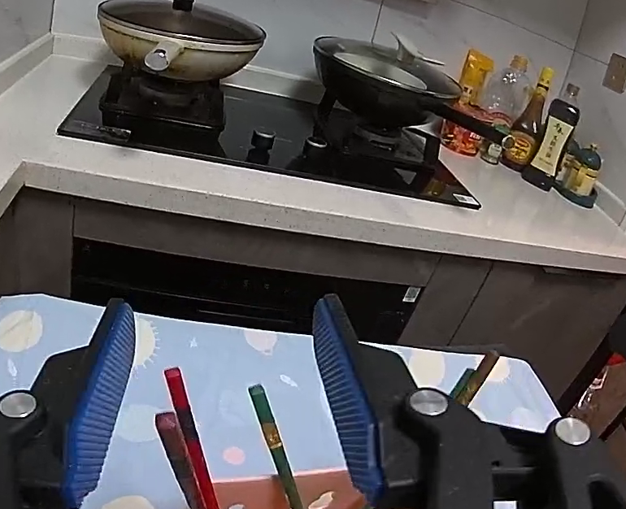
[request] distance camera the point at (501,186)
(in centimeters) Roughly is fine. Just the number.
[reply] 109
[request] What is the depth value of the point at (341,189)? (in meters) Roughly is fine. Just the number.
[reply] 0.81
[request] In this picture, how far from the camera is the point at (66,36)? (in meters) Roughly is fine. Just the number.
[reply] 1.01
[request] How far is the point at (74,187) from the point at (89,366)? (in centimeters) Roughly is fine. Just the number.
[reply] 62
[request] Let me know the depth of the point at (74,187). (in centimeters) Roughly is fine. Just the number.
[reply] 63
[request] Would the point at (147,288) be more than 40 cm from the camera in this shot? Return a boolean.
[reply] true
